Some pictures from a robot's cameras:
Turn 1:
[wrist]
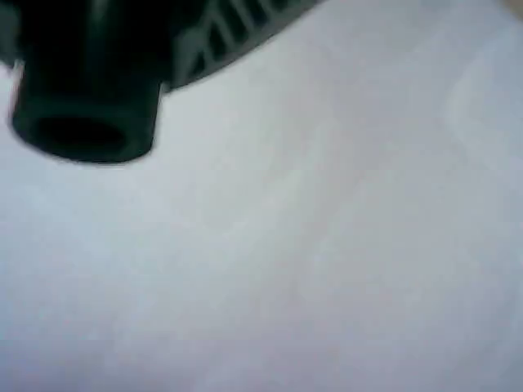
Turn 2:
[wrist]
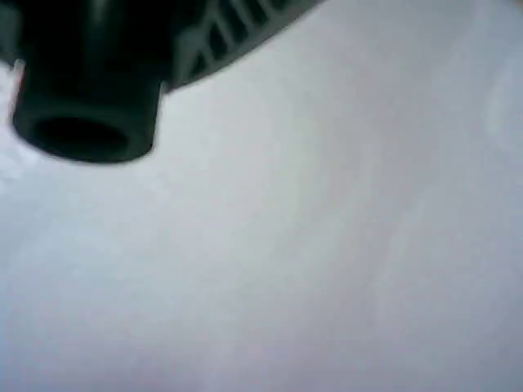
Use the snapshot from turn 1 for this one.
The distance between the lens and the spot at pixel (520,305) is 10 inches.
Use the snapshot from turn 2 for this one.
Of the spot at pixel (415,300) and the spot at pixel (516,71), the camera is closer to the spot at pixel (516,71).
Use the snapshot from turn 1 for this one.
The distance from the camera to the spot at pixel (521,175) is 8 inches.
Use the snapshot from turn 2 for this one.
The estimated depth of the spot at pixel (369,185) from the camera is 9 inches.
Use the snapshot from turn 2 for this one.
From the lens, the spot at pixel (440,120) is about 8 inches away.
